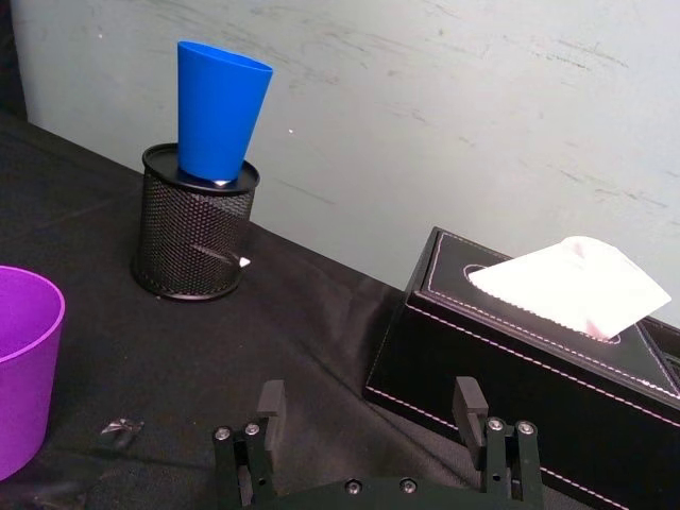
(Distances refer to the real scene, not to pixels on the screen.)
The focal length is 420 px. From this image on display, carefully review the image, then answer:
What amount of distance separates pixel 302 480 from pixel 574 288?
208 millimetres

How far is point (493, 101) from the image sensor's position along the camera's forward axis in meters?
0.574

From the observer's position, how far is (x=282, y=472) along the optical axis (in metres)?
0.228

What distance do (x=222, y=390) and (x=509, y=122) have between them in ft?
1.695

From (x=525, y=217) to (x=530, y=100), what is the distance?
0.164 metres

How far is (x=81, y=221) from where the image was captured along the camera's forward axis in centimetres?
37.0

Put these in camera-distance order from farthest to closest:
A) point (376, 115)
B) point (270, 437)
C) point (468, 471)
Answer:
point (376, 115), point (468, 471), point (270, 437)

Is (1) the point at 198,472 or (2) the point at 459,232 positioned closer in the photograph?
(1) the point at 198,472

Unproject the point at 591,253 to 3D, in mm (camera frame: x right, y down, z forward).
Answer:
(162, -1, 268)

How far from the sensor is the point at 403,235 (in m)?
0.695

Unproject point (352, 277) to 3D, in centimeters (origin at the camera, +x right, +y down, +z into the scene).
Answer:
(1.3, 2.3, 43.0)

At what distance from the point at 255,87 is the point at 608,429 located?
12.01 inches

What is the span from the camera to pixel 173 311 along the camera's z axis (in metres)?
0.310

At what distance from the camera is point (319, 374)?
0.300 m

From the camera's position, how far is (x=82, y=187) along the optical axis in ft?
1.380

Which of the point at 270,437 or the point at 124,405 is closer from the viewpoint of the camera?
the point at 270,437

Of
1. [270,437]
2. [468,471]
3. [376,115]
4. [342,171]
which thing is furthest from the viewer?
[342,171]

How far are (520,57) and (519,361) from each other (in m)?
0.456

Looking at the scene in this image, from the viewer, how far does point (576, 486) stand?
0.273 metres

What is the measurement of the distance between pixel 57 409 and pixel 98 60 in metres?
0.773

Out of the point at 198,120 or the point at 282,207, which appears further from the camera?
the point at 282,207

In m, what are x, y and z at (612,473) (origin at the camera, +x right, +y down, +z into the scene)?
(0.173, 0.138, 0.263)

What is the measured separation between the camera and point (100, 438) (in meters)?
0.214
